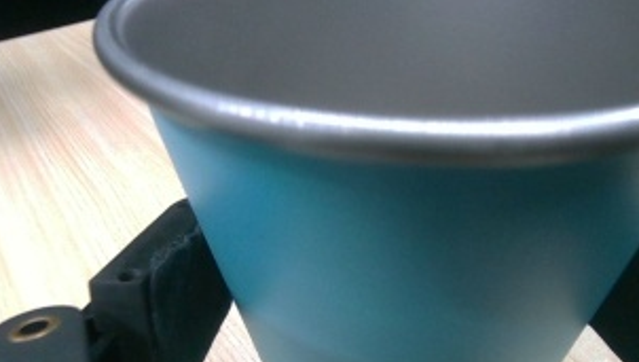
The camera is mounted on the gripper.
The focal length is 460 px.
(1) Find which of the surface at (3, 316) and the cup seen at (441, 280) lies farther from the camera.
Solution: the surface at (3, 316)
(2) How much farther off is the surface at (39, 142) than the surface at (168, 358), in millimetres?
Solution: 200 mm
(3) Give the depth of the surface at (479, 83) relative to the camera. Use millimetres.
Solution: 82 mm
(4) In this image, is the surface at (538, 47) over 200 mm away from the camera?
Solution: no
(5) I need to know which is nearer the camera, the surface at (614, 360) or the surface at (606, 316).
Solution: the surface at (606, 316)
